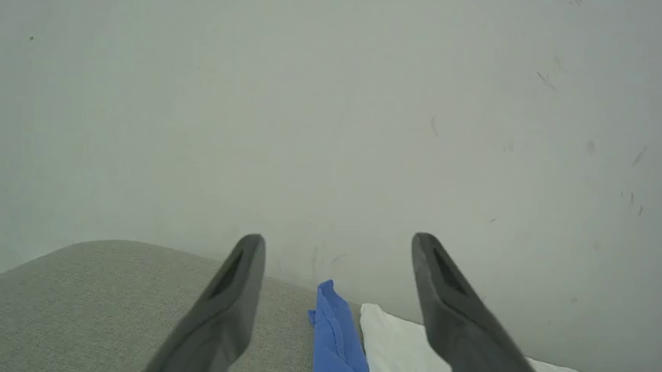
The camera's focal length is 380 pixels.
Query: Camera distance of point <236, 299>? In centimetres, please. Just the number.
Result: 8.2
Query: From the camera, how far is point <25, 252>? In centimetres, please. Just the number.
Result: 73.1
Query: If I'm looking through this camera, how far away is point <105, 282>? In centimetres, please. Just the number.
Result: 40.2
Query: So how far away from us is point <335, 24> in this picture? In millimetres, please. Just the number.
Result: 509
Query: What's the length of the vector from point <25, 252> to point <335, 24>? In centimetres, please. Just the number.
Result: 71.4
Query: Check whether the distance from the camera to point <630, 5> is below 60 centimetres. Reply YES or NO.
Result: YES
